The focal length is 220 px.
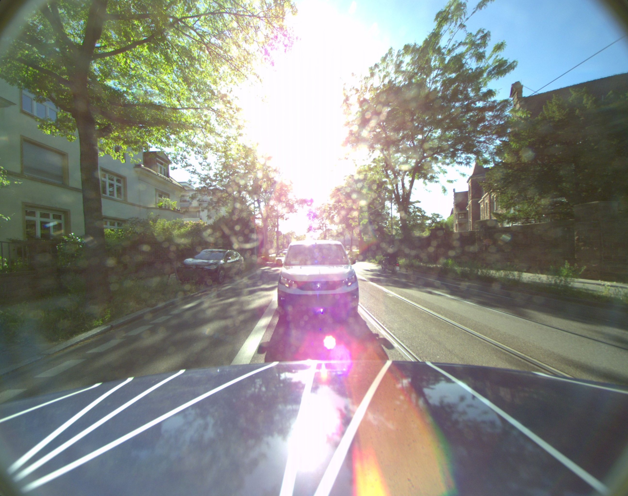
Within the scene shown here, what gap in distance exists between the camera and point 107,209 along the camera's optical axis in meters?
14.9

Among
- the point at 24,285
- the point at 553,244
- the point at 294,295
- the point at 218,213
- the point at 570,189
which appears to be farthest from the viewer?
the point at 218,213

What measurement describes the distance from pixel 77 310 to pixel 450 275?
13.5 m

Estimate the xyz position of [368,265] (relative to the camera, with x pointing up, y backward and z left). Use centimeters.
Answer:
(-135, -2005, -482)

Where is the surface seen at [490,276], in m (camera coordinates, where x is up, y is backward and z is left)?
(-0.99, -8.33, -6.62)

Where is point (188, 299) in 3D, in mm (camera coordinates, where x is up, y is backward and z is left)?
(-1692, -7661, 4387)

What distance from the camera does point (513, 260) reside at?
11.0 m

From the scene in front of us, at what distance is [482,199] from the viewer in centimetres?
4824

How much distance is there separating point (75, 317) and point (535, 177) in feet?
73.7

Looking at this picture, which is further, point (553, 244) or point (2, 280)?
point (553, 244)

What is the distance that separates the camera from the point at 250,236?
30.2 metres

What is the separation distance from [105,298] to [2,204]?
10144 millimetres

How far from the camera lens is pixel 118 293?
626 centimetres

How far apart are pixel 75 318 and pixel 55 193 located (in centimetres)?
1184

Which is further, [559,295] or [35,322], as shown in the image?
[559,295]

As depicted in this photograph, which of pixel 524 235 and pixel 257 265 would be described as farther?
pixel 257 265

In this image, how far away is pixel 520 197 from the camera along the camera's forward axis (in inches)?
561

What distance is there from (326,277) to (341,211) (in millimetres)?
39858

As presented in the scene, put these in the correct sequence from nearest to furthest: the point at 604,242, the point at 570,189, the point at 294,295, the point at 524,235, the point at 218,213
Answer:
1. the point at 294,295
2. the point at 604,242
3. the point at 524,235
4. the point at 570,189
5. the point at 218,213

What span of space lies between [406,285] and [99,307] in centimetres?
1029

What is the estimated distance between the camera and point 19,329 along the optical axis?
397 cm

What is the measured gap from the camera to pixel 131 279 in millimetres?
10401

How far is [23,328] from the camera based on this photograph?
423cm
